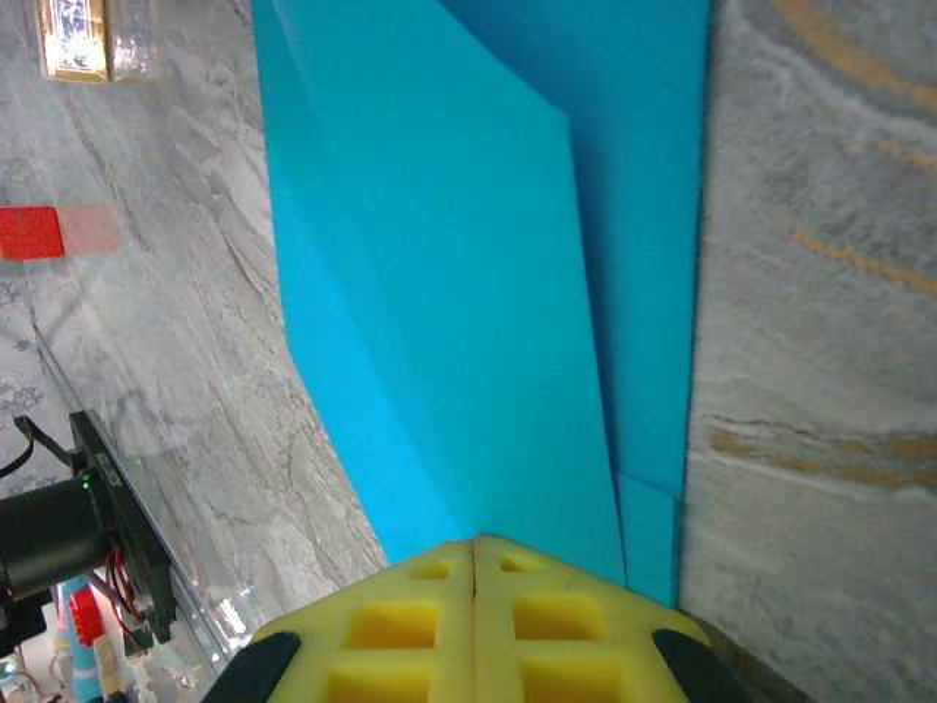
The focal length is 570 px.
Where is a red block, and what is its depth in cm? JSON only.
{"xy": [31, 235], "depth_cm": 33.1}
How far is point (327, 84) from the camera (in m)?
0.10
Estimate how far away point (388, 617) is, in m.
0.07
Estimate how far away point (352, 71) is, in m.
0.09
